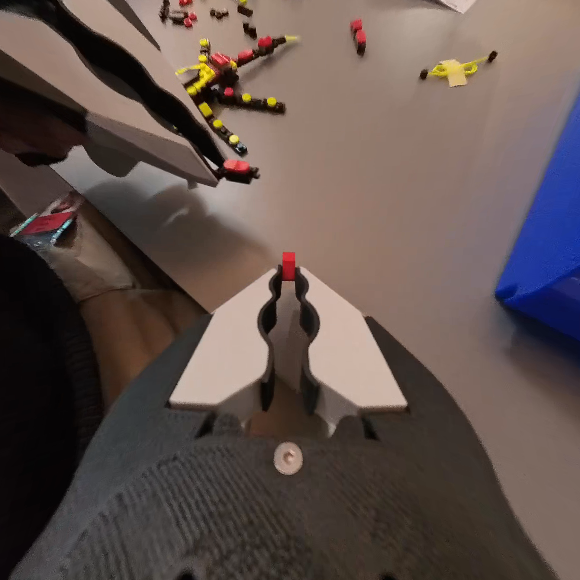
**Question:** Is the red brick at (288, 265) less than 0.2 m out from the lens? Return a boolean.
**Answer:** True

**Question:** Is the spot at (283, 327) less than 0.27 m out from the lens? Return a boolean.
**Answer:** True

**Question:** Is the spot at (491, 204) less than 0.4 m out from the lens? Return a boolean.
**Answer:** True

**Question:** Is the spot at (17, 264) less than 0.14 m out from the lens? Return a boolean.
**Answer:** False

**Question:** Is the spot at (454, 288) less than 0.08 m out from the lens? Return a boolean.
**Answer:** False

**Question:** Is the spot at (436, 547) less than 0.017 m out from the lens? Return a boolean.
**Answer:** False

